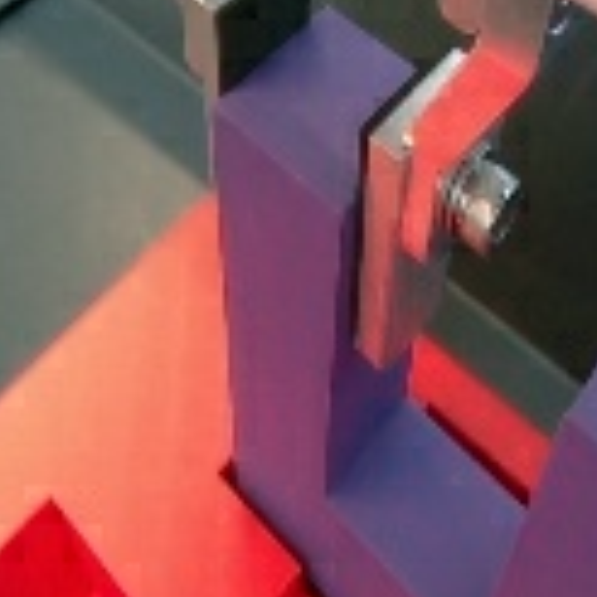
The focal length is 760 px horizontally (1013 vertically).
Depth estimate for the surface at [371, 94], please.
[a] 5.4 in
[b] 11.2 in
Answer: a
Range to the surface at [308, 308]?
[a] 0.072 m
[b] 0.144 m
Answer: b
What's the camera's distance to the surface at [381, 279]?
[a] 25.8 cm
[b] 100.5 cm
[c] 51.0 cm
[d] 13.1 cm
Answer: d
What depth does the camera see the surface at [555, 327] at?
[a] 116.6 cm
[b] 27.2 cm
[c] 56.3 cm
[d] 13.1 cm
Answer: b
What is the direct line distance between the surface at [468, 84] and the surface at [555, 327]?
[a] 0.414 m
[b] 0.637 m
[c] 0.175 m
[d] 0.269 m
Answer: c
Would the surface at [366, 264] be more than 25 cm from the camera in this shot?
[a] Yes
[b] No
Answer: b
